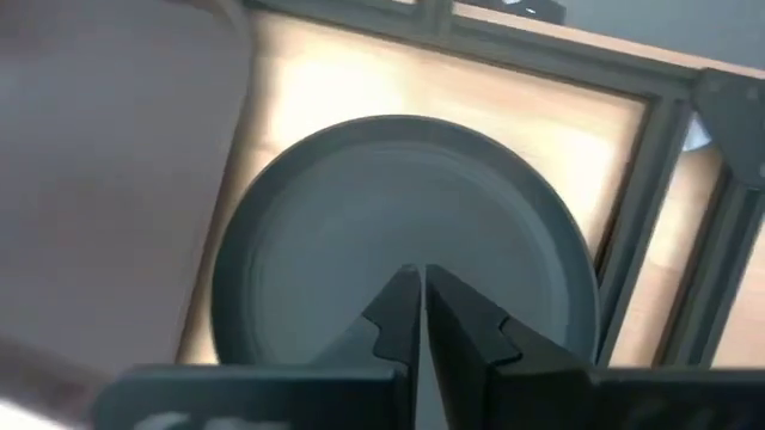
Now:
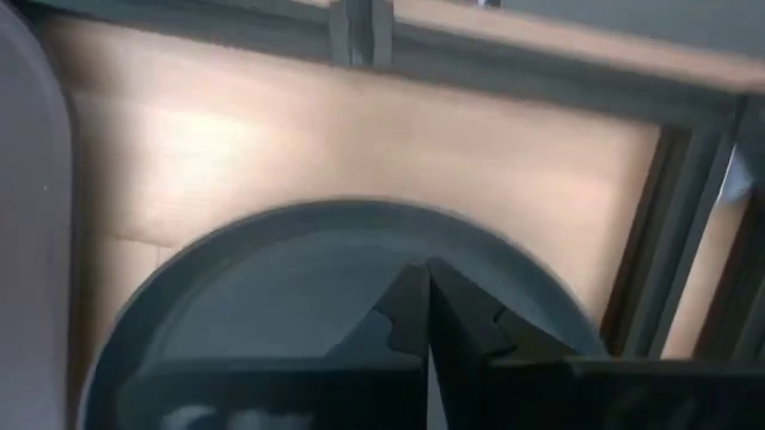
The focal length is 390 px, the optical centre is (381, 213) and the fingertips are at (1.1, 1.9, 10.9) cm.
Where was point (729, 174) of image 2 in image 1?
[691, 133]
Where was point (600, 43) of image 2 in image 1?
[596, 38]
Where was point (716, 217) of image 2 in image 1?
[683, 166]
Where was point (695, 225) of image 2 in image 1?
[665, 169]
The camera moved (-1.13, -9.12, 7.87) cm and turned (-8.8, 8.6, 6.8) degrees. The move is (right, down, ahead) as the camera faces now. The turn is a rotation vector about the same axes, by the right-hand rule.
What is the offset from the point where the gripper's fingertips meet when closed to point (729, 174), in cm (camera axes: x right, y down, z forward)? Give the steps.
Match in image 1: (691, 133)
Lens distortion: small
Corrected for the turn = (691, 133) rotated by (8.8, -8.6, -6.8) degrees = (603, 48)
Shift in x = 603 − 729 = -126 px
Pixels from centre = 603 − 381 = 222 px
Depth = (focal length × move right − pixels from centre × move ahead) ÷ shift = (390 × (-1.13) − 222 × 7.87) ÷ (-126) = (-440.7 − 1747.14) ÷ (-126) = -2187.84 ÷ (-126) = 17.4 cm
Right of the camera ≈ 15.7 cm
Down from the camera ≈ -1.7 cm
Offset = (right, down, depth) − fingertips = (15.7, -1.7, 17.4) − (1.1, 1.9, 10.9) = (14.6, -3.6, 6.5) cm
Between the fingers? no
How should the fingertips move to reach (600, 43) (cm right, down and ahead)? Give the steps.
Match in image 1: (596, 38)
Lens distortion: small
Corrected for the turn = (596, 38) rotated by (8.8, -8.6, -6.8) degrees = (514, -47)
Shift in y = -47 − 43 = -90 px
Pixels from centre = -47 − 213 = -260 px
Depth = (focal length × move down − pixels from centre × move ahead) ÷ shift = (390 × (-9.12) − (-260) × 7.87) ÷ (-90) = (-3556.8 − (-2046.2)) ÷ (-90) = -1510.6 ÷ (-90) = 16.8 cm
Right of the camera ≈ 9.6 cm
Down from the camera ≈ -7.4 cm
Offset = (right, down, depth) − fingertips = (9.6, -7.4, 16.8) − (1.1, 1.9, 10.9) = (8.5, -9.3, 5.9) cm
Between the fingers? no
